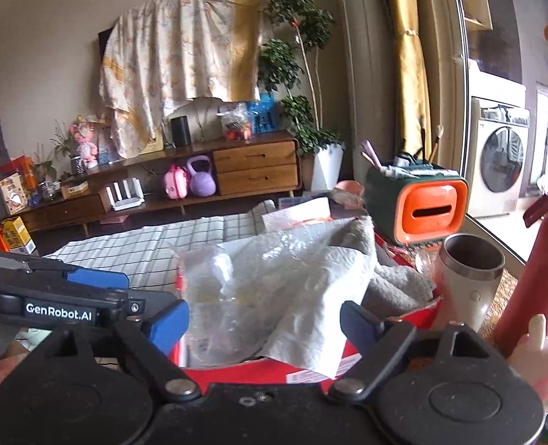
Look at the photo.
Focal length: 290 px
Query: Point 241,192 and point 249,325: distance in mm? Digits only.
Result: 1534
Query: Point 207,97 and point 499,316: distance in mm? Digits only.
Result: 1972
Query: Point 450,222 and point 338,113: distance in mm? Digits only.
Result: 1456
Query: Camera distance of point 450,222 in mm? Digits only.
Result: 499
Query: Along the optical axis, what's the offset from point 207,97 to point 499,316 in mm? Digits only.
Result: -1488
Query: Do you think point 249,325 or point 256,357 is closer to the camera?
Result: point 256,357
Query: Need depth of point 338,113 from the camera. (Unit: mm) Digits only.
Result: 1764
